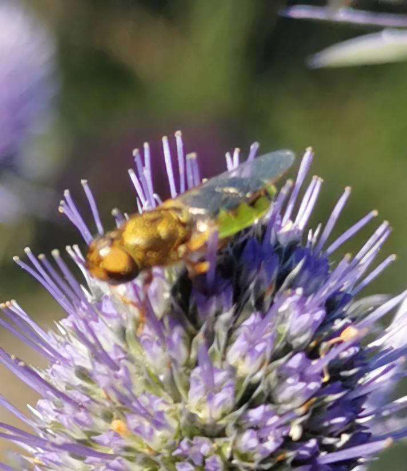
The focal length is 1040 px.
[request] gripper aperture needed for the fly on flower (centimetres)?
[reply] 0.3
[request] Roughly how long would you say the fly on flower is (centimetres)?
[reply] 1.0
